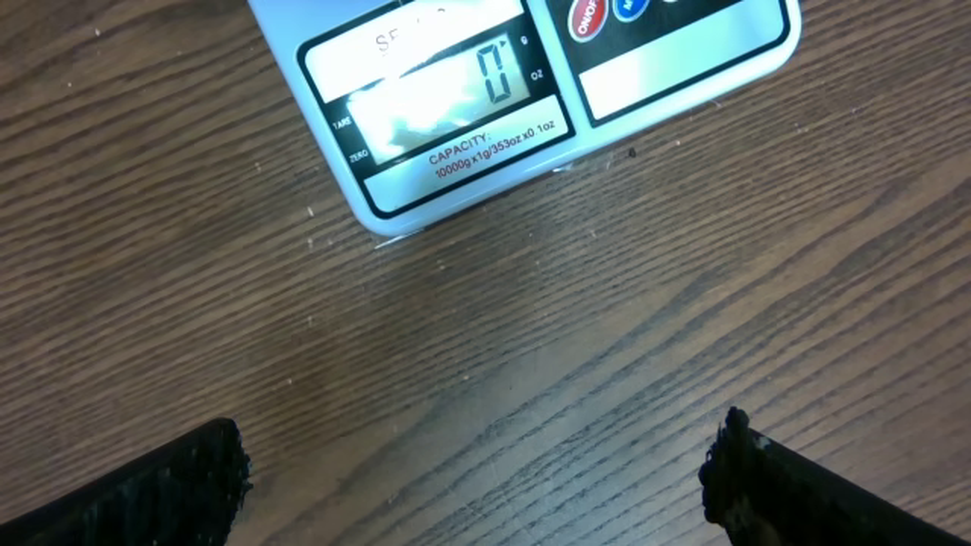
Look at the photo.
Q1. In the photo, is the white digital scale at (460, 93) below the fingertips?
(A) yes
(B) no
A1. (B)

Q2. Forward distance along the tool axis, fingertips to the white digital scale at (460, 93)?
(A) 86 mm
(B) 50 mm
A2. (A)

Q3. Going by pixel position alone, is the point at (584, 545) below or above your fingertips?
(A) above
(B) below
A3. (B)

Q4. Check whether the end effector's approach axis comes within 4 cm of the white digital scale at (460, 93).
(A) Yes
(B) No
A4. (B)

